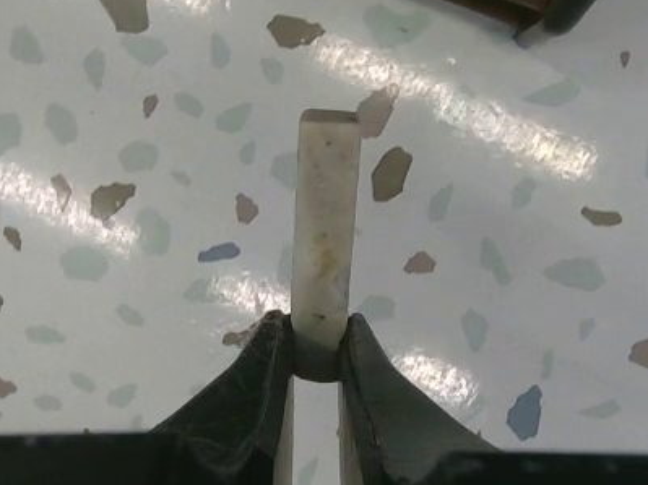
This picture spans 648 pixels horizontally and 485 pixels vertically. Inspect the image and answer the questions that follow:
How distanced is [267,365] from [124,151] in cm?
15.7

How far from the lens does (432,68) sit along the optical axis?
0.22m

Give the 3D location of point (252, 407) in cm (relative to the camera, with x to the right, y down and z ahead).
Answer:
(-1.0, 2.3, 8.9)

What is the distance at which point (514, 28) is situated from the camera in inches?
8.51

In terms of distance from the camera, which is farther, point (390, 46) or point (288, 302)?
point (288, 302)

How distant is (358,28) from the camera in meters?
0.22

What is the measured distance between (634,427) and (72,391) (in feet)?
0.72

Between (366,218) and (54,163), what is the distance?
0.12 meters

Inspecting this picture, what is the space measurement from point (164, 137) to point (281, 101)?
46 mm

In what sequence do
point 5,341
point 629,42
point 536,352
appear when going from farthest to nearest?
point 5,341, point 536,352, point 629,42

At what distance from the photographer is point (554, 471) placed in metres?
0.03

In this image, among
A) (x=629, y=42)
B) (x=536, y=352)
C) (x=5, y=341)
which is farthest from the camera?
(x=5, y=341)

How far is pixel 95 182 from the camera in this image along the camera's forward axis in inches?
9.51

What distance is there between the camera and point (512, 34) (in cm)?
21.7

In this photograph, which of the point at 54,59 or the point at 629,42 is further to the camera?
the point at 54,59

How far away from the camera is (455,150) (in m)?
0.23

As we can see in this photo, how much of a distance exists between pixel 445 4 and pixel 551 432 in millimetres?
161

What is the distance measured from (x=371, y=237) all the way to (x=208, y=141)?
0.07m

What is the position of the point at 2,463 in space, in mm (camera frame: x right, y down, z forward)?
(-17, 12, 33)

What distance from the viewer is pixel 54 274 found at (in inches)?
9.84

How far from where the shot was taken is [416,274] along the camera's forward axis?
0.770 feet

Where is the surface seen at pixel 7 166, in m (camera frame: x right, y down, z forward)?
(-0.122, -0.029, 0.244)
